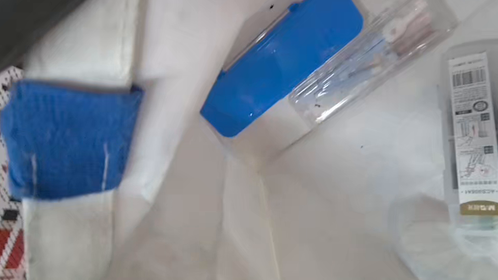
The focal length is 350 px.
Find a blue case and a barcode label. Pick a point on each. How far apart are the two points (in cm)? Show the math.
Blue case: pixel (320, 25), depth ≈ 30.1 cm
Barcode label: pixel (472, 77), depth ≈ 25.0 cm
Offset across the image ≈ 10.8 cm
Depth offset = 30.1 - 25.0 = 5.1 cm
Distance = √(offset across the image² + depth offset²) = √(10.8² + 5.1²) = 11.9 cm
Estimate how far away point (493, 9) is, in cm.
25.5
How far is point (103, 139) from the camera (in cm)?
11.1
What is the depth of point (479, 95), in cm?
24.3
